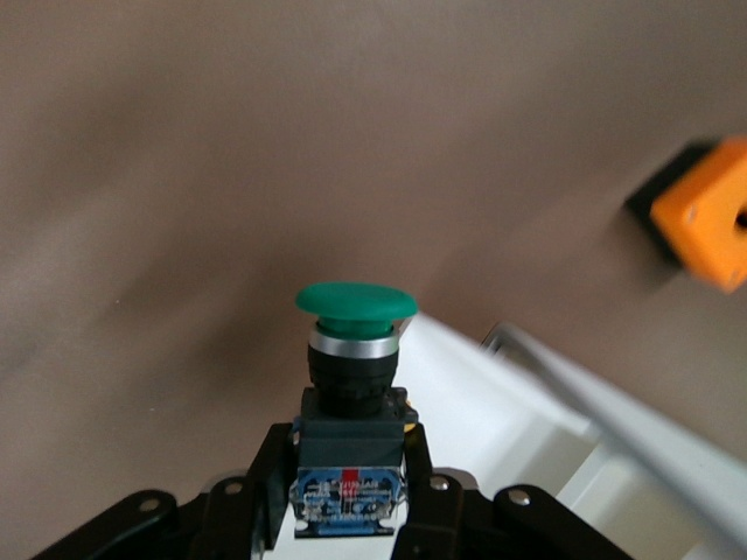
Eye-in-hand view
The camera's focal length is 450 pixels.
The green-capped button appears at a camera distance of 132 millimetres.
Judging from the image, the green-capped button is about 34 millimetres long.
